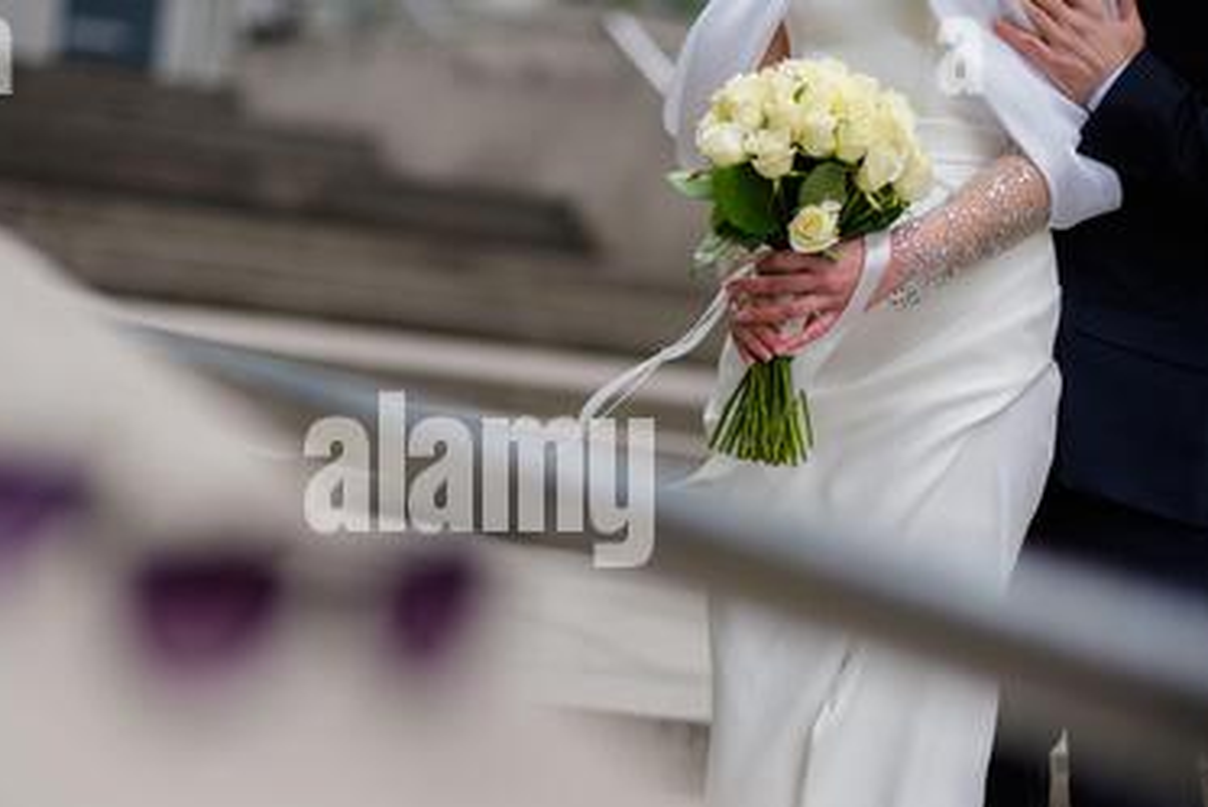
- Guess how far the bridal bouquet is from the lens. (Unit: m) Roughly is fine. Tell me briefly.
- About 3.1 metres.
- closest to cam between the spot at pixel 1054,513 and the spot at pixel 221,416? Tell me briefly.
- The spot at pixel 221,416, it seems.
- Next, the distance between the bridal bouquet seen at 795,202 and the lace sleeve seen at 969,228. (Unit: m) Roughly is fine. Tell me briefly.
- 0.2 metres or so.
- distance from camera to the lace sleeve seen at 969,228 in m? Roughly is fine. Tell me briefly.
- 3.2 metres or so.
